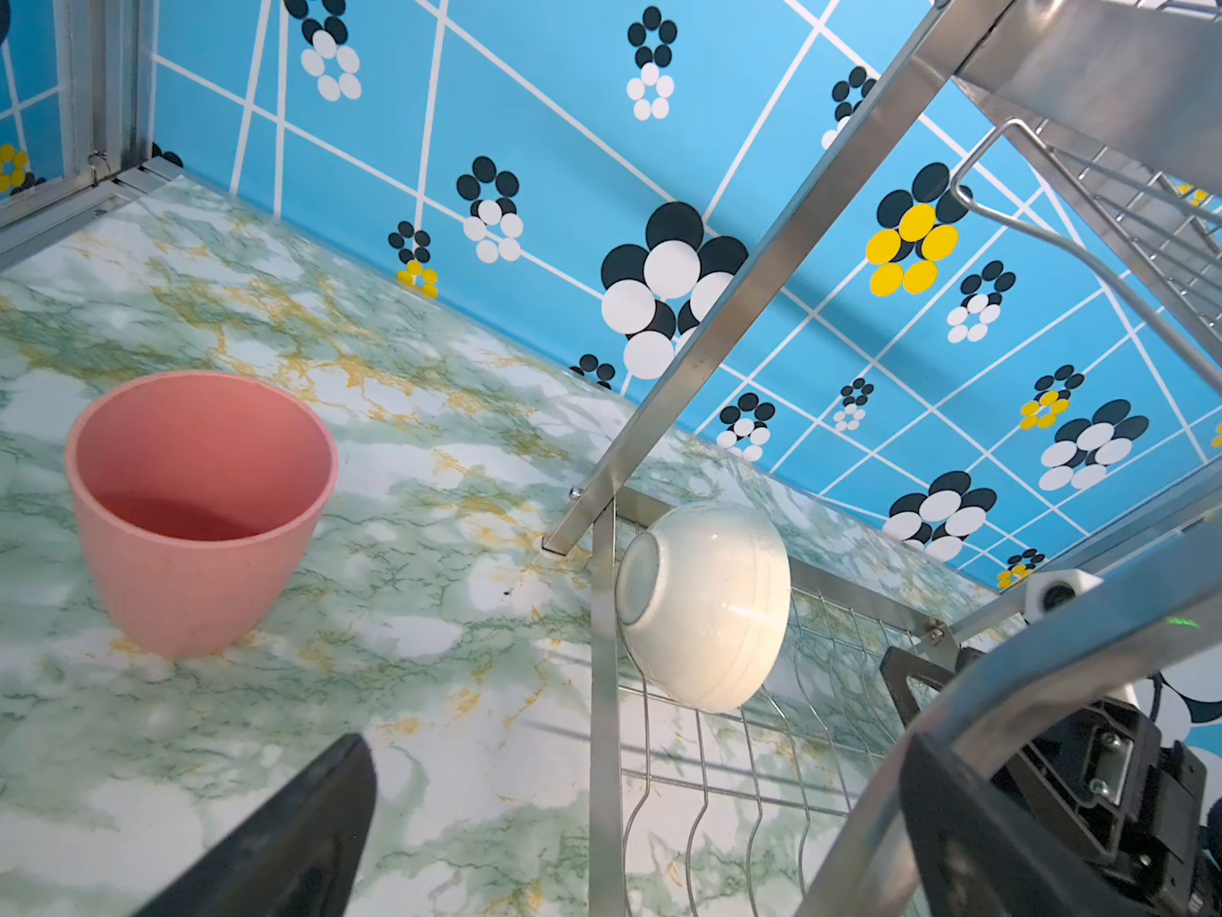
Say the depth of the cream-white bowl. Use centimeters. Answer in a sentence. As far as I can tell, the cream-white bowl is 31.2 centimetres from the camera.
Say the depth of the pink cup. Use centimeters. Answer in a sentence. As far as I can tell, the pink cup is 23.9 centimetres from the camera.
Work out how far the pink cup located at (201,461) is from the cream-white bowl located at (706,569). Use centimeters. Answer in a sentence. The direct distance between the pink cup located at (201,461) and the cream-white bowl located at (706,569) works out to 25.3 centimetres.
